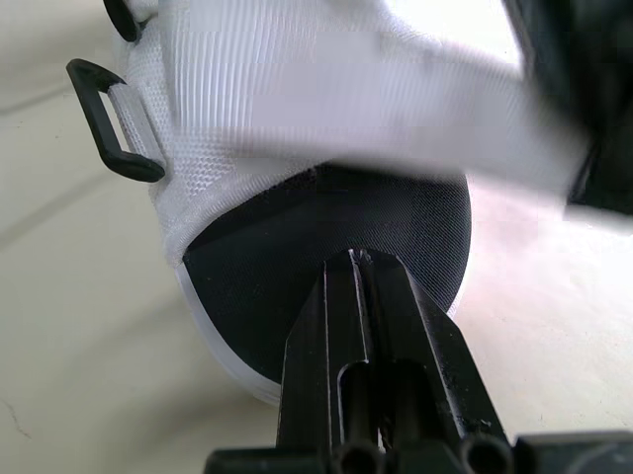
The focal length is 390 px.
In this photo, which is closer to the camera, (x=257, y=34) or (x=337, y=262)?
(x=257, y=34)

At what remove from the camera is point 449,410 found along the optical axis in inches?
2.20

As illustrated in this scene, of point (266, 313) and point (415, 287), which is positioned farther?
point (266, 313)

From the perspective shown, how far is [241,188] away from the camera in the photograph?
0.295ft

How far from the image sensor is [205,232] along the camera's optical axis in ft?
0.347

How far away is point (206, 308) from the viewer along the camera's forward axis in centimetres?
10.4

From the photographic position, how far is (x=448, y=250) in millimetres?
113

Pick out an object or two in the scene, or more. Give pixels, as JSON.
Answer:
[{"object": "white strap", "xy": [397, 100]}]

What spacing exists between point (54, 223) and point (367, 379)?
5.82 inches

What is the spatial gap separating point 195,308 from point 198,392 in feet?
0.101

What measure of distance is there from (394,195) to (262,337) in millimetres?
56

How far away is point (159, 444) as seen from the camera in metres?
0.108

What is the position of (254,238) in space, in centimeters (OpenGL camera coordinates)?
(-1.8, 0.0, -10.7)

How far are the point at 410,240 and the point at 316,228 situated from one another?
0.028m

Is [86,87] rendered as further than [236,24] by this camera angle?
Yes

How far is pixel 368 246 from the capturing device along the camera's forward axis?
0.359ft

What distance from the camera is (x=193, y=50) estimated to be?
0.069m

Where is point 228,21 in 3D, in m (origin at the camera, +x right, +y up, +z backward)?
(-0.015, 0.037, -0.065)
